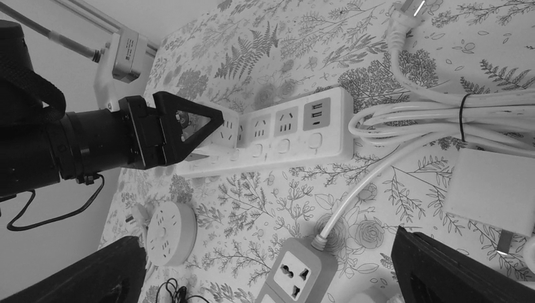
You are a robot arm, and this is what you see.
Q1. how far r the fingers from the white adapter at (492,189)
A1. 177 mm.

